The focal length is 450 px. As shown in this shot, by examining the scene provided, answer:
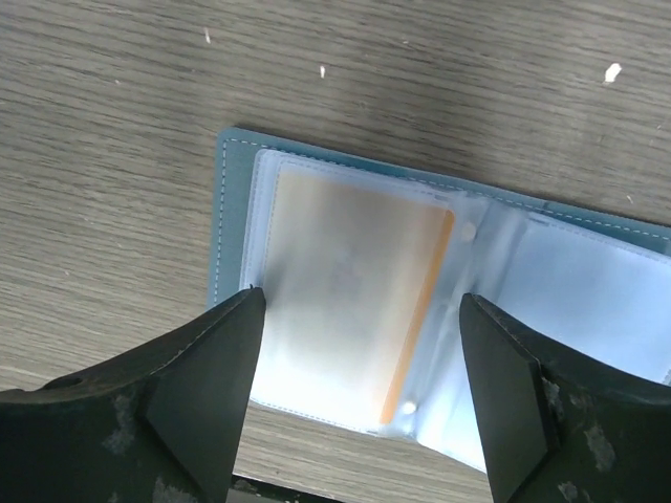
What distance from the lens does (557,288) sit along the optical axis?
13.7 centimetres

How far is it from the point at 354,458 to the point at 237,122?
141mm

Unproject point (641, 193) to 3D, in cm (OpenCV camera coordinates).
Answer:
(9.2, -1.8, 12.9)

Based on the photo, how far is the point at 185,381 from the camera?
0.299 feet

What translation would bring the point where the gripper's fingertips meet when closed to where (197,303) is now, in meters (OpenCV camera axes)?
(-0.058, 0.002, 0.022)

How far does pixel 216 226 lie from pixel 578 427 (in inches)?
4.88

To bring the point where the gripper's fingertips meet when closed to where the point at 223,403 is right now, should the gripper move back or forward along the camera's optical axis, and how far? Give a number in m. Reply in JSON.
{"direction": "back", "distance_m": 0.034}

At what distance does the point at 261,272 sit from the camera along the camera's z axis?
6.14 inches

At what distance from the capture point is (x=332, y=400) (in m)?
0.17

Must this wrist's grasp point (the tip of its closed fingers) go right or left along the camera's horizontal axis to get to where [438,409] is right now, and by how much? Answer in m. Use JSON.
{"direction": "right", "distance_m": 0.030}

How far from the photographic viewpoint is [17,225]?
0.17 metres

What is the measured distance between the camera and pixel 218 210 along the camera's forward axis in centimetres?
15.4

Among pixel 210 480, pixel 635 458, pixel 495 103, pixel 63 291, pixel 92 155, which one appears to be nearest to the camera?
pixel 635 458

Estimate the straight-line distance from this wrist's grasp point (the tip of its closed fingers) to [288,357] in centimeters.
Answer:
3.6

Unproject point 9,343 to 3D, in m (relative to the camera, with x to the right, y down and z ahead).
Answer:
(-0.133, 0.038, 0.194)

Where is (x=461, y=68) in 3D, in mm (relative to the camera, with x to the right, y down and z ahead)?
(36, -52, 125)

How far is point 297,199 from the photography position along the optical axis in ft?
0.47

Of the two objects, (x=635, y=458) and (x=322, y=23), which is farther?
(x=322, y=23)

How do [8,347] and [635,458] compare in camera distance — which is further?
[8,347]

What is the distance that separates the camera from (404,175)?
0.455 feet

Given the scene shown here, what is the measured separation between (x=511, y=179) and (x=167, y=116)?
0.355ft

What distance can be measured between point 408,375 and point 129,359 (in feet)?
0.32

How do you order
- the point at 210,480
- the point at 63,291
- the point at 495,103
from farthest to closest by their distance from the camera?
the point at 63,291
the point at 495,103
the point at 210,480

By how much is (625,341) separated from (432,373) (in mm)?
63

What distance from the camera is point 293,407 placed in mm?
176

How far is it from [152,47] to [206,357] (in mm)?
95
